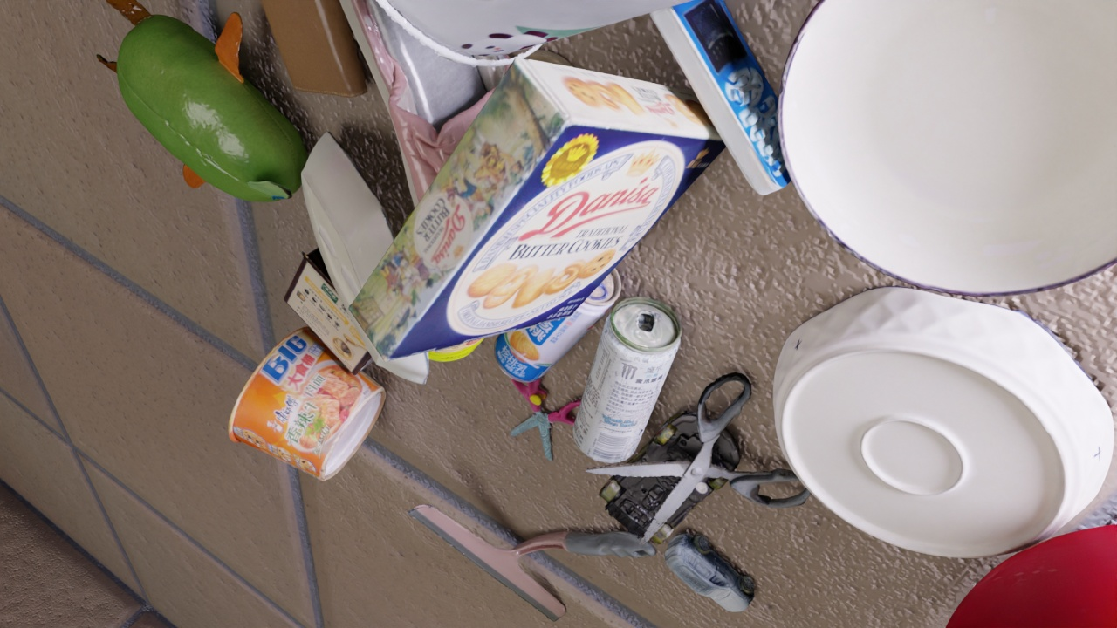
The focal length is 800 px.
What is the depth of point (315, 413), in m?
0.835
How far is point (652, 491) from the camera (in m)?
0.661
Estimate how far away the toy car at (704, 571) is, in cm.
73.9
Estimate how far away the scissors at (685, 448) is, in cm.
62.8
